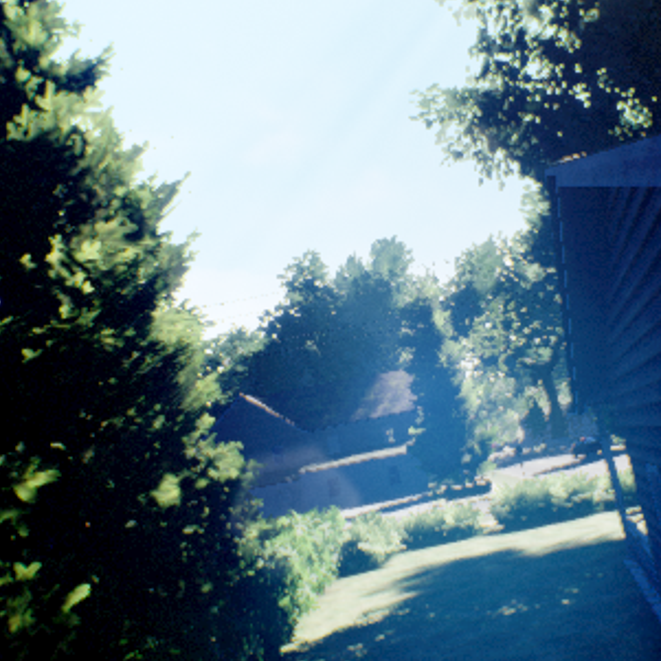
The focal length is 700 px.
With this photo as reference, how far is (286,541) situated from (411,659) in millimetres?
7936

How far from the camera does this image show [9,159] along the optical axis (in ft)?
38.0

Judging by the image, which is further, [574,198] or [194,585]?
[194,585]

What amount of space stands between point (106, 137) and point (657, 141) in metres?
11.0

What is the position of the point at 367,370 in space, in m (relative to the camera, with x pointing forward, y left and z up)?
(73.95, -4.21, -4.15)

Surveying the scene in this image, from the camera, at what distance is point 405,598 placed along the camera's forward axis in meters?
17.0

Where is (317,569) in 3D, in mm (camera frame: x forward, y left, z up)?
(19476, 276, -6552)

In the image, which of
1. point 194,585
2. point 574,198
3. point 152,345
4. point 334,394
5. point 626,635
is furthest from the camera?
point 334,394

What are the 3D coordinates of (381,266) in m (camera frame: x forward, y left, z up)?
(76.62, -5.81, 6.98)

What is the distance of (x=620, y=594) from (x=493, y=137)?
50.6 feet

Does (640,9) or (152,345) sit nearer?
(152,345)

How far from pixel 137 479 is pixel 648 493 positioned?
24.8 ft

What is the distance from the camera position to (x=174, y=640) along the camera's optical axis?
919 cm

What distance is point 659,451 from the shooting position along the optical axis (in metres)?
7.53

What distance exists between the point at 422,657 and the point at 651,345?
769 cm

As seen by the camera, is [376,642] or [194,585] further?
[376,642]

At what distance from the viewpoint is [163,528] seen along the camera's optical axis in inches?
429

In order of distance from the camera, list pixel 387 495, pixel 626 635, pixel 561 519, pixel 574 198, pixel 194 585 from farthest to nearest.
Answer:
pixel 387 495, pixel 561 519, pixel 194 585, pixel 626 635, pixel 574 198

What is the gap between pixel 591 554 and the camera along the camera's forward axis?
57.1 ft

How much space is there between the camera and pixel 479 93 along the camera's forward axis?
24.2m

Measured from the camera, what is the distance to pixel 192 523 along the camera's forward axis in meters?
10.8

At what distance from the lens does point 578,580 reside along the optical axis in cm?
1490

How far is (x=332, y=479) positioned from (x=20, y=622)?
52.4m
